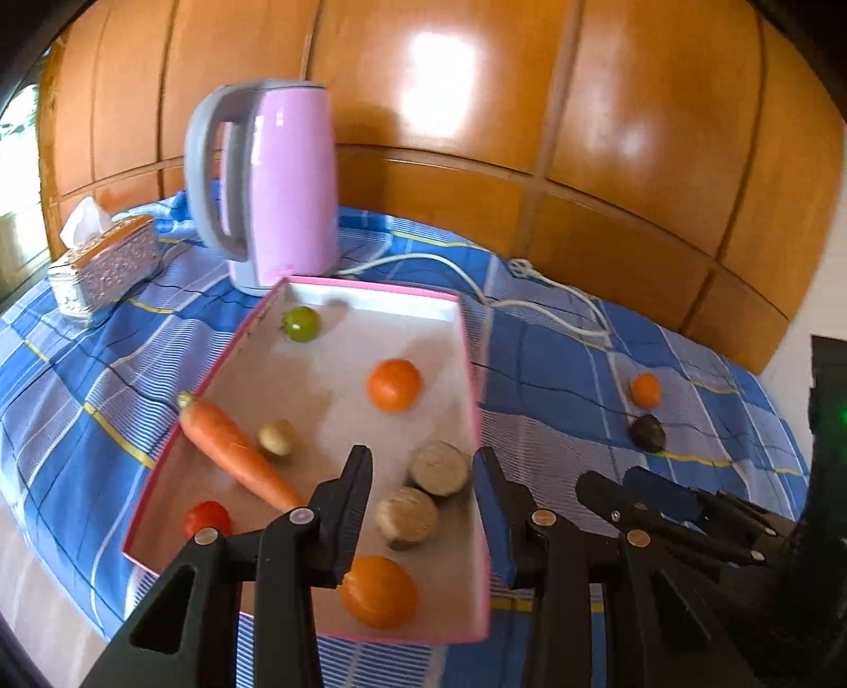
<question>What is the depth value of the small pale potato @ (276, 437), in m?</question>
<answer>0.174 m.</answer>
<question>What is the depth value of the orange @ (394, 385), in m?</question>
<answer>0.213 m.</answer>
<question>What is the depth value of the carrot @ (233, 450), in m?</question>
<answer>0.154 m.</answer>
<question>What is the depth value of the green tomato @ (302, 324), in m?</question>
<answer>0.258 m.</answer>
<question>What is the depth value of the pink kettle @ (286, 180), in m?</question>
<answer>0.256 m.</answer>
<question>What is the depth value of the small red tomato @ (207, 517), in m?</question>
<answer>0.127 m.</answer>
